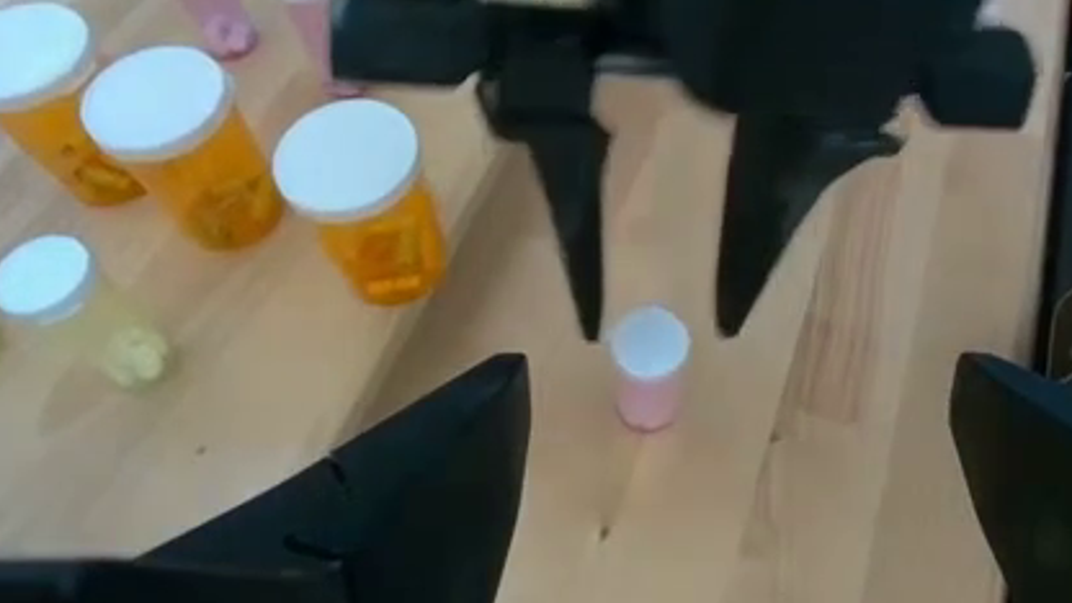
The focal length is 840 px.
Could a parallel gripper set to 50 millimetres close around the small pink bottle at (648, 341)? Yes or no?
yes
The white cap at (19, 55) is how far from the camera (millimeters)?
283 millimetres
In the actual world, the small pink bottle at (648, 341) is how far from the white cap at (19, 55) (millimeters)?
237 millimetres
